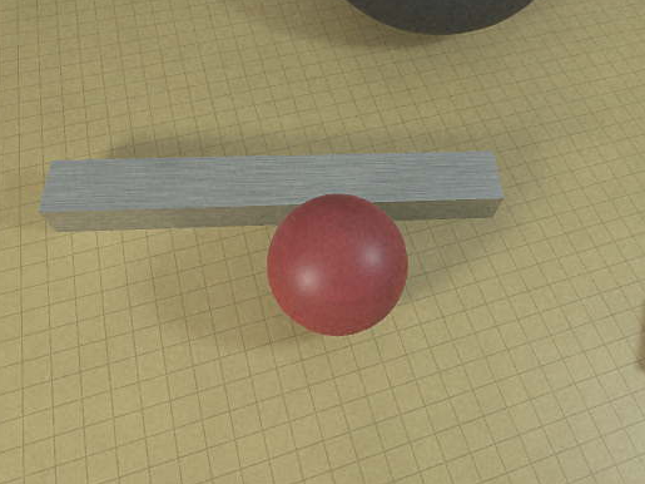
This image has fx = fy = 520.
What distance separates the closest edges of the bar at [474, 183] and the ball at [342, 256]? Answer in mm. Approximately 7 millimetres
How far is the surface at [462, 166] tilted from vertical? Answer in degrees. Approximately 90 degrees
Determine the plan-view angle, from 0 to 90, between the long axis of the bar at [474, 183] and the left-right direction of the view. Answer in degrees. Approximately 2 degrees
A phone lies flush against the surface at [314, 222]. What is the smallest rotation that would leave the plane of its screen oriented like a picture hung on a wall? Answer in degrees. Approximately 67 degrees
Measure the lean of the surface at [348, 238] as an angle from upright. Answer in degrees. Approximately 81 degrees
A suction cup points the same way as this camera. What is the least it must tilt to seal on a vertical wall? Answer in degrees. Approximately 64 degrees
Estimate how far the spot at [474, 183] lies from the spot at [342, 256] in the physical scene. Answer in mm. Approximately 92 millimetres
